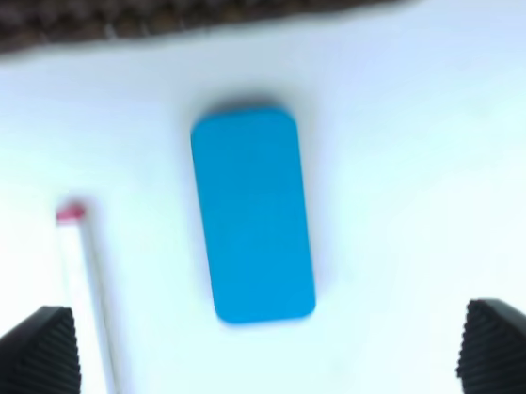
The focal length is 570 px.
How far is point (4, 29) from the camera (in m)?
0.25
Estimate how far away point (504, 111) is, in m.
0.27
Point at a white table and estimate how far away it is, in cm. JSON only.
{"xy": [438, 140], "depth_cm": 27.2}
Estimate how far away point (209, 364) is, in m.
0.30
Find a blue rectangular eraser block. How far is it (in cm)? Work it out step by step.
Position in the image: (251, 218)
Endpoints: (241, 108), (264, 321)
Span in pixels = sqrt((264 - 241)**2 + (321 - 108)**2) = 214 px
True span ~ 10.4 cm
Distance from the camera = focal length * true span / span in pixels = 570 * 10.4 / 214 = 27.7 cm
